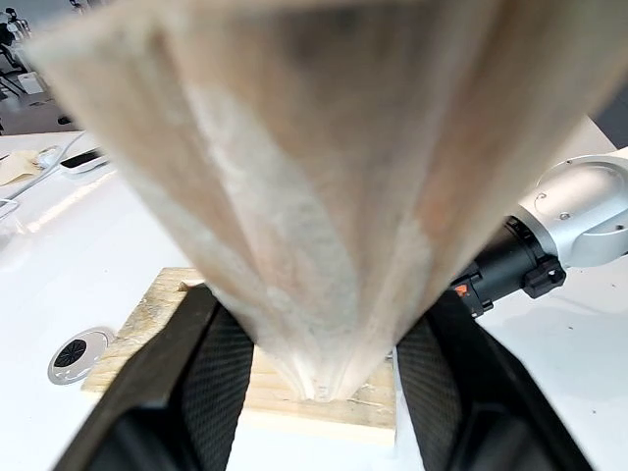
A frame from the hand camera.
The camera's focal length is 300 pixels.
<question>Does the camera see point (598,330) at a greater distance than point (44,235)?</question>
<answer>No.</answer>
<question>Does the camera see point (564,180) at a greater distance than point (19,443)?</question>
<answer>No.</answer>
<question>Does the camera see point (522,81) at a greater distance than point (65,408)?</question>
<answer>No.</answer>
<question>Please report the distance between the lens and point (56,393). Report lengths in millimetres. Roughly is fine. Digits only.</question>
<answer>232</answer>
